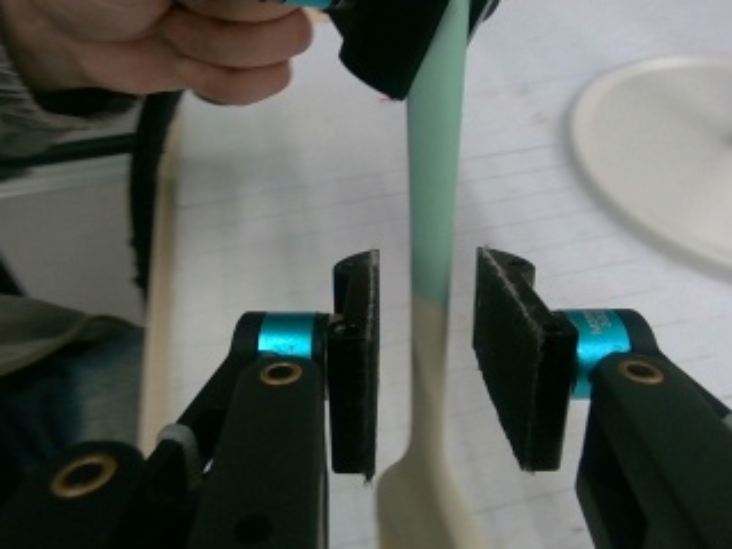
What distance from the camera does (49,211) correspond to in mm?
1228

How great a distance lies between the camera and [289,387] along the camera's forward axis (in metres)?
0.064

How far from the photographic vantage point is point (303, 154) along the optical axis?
324 millimetres

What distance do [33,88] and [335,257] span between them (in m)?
0.149

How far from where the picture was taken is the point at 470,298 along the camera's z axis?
0.813ft

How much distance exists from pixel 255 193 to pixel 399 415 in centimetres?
16.5

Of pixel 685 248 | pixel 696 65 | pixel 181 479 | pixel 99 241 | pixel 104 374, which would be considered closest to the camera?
pixel 181 479

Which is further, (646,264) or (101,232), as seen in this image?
(101,232)

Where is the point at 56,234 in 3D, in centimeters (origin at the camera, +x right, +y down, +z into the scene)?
(-72.9, -9.4, 118.0)

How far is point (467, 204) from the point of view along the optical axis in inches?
11.33

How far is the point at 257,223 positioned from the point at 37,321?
16.7 cm

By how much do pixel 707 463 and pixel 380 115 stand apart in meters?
0.324

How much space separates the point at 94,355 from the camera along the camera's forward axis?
33.5cm

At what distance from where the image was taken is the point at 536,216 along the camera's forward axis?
11.01 inches

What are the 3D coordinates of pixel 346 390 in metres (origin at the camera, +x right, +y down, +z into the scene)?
(-0.003, 0.018, 0.078)

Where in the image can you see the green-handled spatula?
(426, 207)

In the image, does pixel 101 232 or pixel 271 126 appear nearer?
pixel 271 126

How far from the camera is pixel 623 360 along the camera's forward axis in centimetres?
6.8
